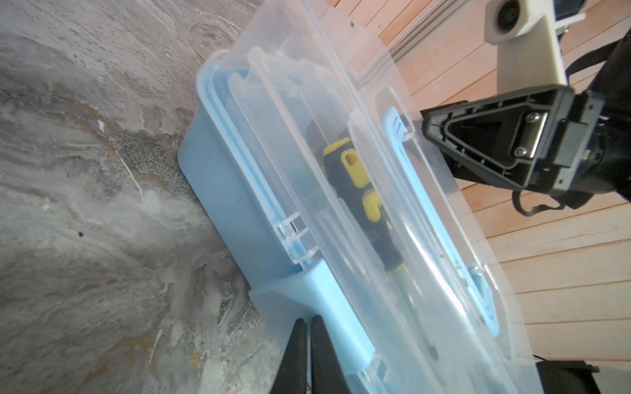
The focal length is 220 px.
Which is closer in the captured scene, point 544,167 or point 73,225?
point 73,225

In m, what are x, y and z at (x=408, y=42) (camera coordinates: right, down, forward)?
(0.307, -0.465, 0.685)

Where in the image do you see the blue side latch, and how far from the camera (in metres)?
[328,300], 0.092 metres

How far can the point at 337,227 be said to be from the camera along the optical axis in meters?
0.095

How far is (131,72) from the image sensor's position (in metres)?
0.162

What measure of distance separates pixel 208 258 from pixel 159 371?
61mm

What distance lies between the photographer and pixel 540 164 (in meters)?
0.157

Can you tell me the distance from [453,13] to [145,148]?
84.1 cm

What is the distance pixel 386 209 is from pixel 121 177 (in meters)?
0.154

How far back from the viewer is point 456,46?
2.067 ft

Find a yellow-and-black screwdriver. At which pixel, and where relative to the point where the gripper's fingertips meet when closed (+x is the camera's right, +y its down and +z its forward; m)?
(352, 170), offset (0.018, -0.063, -0.003)

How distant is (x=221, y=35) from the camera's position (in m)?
0.246

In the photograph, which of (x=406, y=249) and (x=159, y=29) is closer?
(x=406, y=249)

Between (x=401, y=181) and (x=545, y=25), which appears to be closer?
(x=401, y=181)

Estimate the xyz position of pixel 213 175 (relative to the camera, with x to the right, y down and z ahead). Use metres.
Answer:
(-0.059, -0.016, 0.138)

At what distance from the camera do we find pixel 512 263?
57.7 centimetres

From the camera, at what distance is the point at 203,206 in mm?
160

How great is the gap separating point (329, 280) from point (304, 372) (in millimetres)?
35

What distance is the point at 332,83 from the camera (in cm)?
9.0
